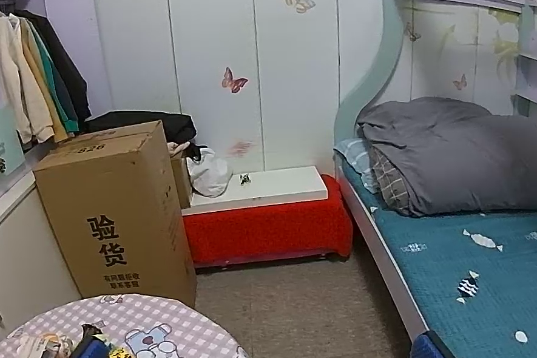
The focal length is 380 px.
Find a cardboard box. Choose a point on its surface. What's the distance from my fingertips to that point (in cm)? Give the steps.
Where the fingertips would meet: at (264, 334), depth ~ 12.9 cm
Cardboard box: at (178, 162), depth ~ 161.1 cm
Ahead = object depth - fingertip depth = 161.1 - 12.9 = 148.2 cm
Right of the fingertips ~ -36.4 cm
Down from the fingertips ~ -33.8 cm
Distance = sqrt(ahead**2 + right**2 + down**2) = sqrt(148.2**2 + (-36.4)**2 + (-33.8)**2) = 156.3 cm
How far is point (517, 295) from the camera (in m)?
0.94
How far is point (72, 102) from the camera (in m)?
1.36
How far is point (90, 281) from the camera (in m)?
1.40
